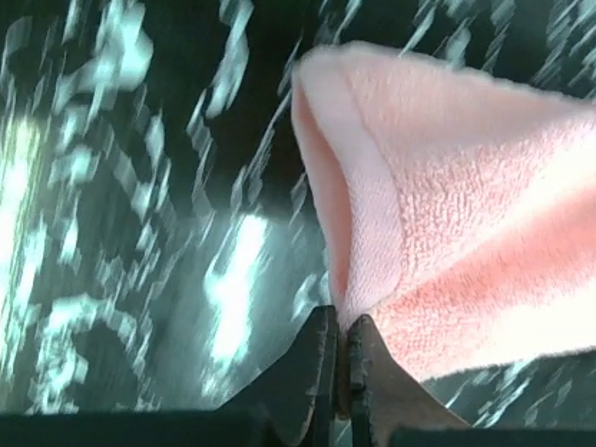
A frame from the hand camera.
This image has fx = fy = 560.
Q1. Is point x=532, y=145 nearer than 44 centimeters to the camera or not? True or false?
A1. True

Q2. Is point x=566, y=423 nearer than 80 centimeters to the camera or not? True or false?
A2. True

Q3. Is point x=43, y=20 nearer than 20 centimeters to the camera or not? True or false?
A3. False

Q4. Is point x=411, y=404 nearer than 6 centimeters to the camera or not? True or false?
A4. False

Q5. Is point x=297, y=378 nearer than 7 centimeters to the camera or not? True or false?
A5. False

